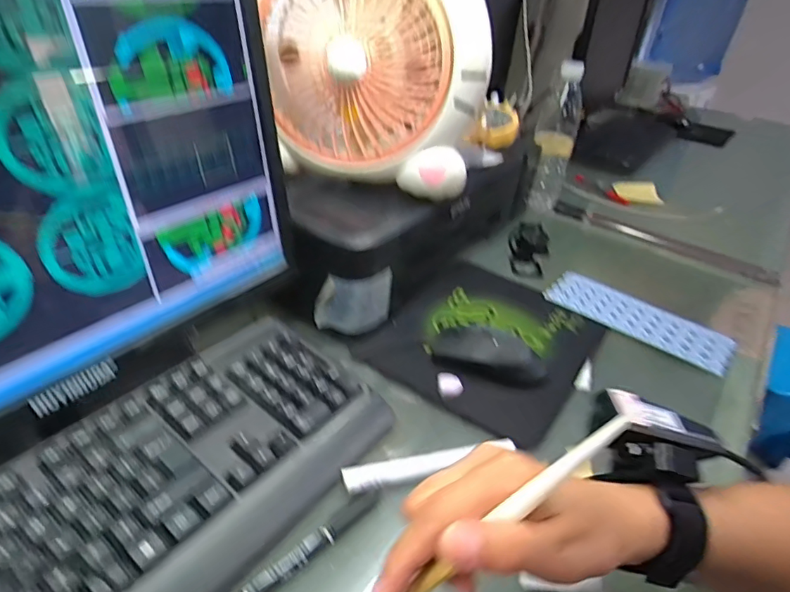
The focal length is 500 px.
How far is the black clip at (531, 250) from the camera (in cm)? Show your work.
Edge pixels: (528, 222), (528, 277)
True size ≈ 7.6 cm
Apparent size = 277 − 222 = 55 px
Depth = focal length × true size ÷ apparent size = 500 × 7.6 ÷ 55 = 69.1 cm
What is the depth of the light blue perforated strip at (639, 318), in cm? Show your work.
Edge pixels: (553, 282), (730, 361)
True size ≈ 23.8 cm
Apparent size = √((730 − 553)² + (361 − 282)²) = 194 px
Depth = focal length × true size ÷ apparent size = 500 × 23.8 ÷ 194 = 61.3 cm
